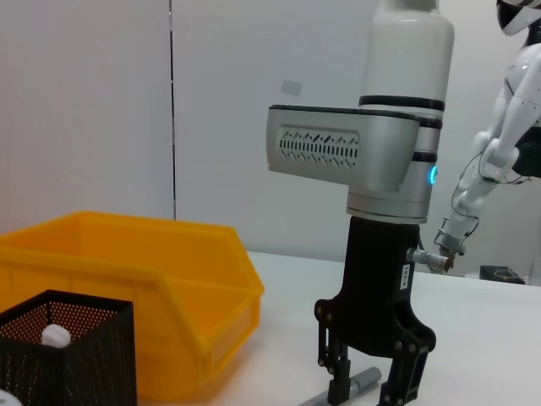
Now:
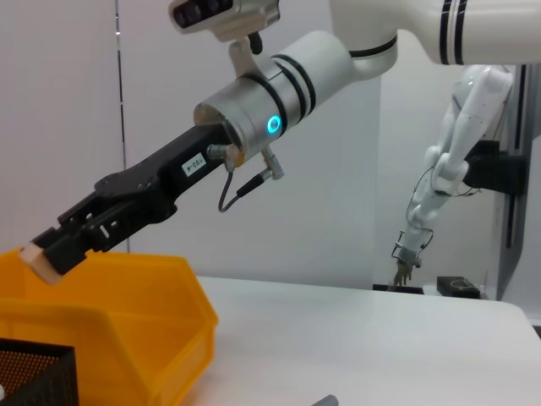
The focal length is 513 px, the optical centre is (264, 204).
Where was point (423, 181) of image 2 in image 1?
[470, 167]
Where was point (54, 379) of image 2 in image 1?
[114, 329]
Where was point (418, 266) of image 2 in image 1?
[462, 253]
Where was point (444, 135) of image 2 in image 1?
[494, 121]
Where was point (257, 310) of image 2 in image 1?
[300, 285]
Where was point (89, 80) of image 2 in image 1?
[142, 54]
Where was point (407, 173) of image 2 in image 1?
[454, 159]
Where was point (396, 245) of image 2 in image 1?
[439, 232]
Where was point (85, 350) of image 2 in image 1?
[141, 307]
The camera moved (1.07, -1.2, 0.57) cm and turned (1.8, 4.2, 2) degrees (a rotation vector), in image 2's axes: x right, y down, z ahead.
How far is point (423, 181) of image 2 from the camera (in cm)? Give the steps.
Same point in image 1: (470, 167)
Lens distortion: small
Corrected for the turn = (470, 167) rotated by (-1.8, -4.2, -2) degrees = (426, 178)
Shift in x = 426 - 423 = 3 px, too small to triangulate
Estimated depth: about 193.9 cm
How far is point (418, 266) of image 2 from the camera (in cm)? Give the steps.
Same point in image 1: (462, 253)
Lens distortion: small
Corrected for the turn = (462, 253) rotated by (-1.8, -4.2, -2) degrees = (422, 262)
Shift in x = 422 - 418 = 4 px, too small to triangulate
Estimated depth: about 201.1 cm
